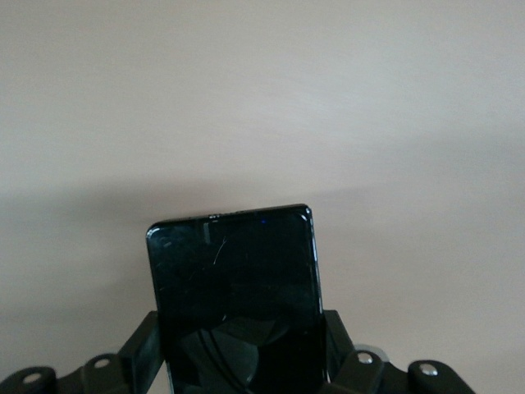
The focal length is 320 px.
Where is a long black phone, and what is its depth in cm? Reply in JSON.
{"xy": [235, 275], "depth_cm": 13.6}
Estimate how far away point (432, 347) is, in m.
0.274
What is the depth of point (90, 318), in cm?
23.0
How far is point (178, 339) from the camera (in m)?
0.140
